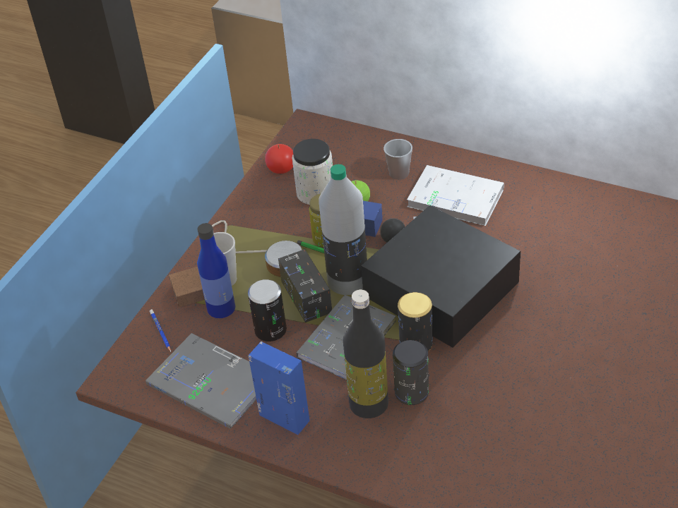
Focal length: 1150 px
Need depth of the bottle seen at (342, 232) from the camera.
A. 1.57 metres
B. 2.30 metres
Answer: B
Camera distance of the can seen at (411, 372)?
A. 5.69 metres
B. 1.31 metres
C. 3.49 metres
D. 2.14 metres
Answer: D
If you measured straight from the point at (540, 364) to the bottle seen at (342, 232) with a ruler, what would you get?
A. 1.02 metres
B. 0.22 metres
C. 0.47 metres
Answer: C
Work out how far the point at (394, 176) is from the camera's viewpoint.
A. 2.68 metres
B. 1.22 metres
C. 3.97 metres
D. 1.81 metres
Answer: A
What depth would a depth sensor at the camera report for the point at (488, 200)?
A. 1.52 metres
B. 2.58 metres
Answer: B
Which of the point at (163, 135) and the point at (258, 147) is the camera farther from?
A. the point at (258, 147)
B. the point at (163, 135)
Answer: A
